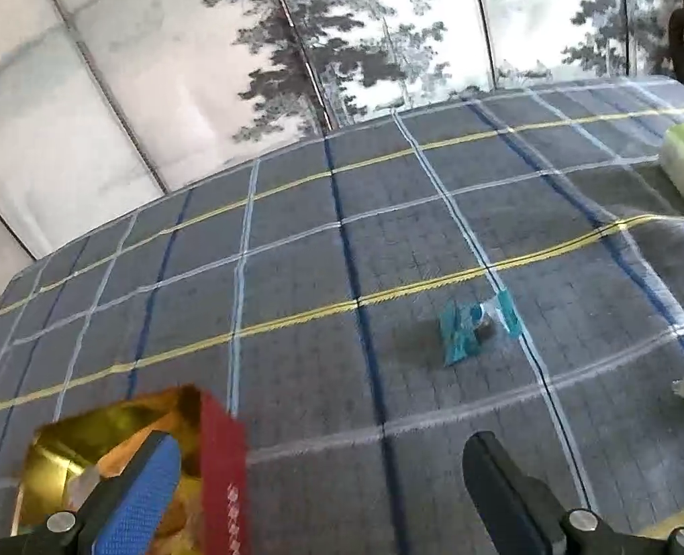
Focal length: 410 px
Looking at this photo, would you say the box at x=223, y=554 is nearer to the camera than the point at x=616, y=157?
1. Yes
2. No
1. Yes

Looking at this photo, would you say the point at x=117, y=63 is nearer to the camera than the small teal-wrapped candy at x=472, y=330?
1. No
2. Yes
1. No

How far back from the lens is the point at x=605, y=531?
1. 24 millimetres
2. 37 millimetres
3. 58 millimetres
3. 58 millimetres

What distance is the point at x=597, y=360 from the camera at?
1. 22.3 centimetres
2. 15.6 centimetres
1. 22.3 centimetres

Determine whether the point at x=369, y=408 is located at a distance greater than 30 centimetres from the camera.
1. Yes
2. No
2. No

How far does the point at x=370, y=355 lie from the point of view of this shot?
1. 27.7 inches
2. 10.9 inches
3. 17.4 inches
2. 10.9 inches

